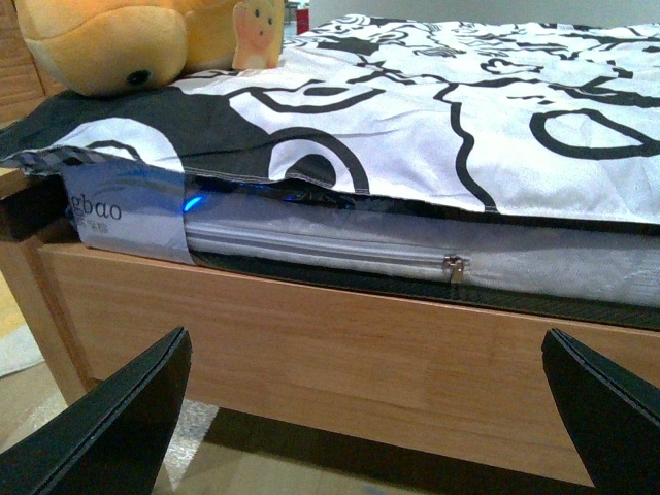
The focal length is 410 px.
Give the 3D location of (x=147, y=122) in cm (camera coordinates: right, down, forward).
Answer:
(-13.0, -9.3, 29.1)

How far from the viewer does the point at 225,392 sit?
0.408 meters

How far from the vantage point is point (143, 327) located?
0.383 metres

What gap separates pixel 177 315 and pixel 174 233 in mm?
82

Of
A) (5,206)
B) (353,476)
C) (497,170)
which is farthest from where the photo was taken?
(353,476)

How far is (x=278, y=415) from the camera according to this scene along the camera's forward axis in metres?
0.408

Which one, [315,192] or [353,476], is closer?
[315,192]

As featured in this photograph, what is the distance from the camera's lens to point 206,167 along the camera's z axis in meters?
0.271

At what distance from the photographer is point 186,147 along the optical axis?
27.8cm

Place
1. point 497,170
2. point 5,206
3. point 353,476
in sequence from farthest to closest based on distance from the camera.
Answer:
point 353,476, point 5,206, point 497,170

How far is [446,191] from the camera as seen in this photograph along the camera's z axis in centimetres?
24.7

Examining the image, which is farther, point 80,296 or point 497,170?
point 80,296

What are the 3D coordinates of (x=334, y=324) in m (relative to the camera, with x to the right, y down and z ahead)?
(0.004, 0.057, 0.326)

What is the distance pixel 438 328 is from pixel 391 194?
0.115m

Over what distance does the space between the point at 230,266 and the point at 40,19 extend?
21.1 centimetres

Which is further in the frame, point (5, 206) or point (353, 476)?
point (353, 476)

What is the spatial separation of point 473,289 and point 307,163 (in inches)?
5.66

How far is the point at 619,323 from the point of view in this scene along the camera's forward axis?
274 mm

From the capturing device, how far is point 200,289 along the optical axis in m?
0.343

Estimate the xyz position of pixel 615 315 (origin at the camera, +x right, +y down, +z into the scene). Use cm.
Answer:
(19.1, 4.2, 27.2)

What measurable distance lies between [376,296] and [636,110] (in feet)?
0.746

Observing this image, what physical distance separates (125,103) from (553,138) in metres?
0.304

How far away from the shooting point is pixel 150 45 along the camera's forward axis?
308mm
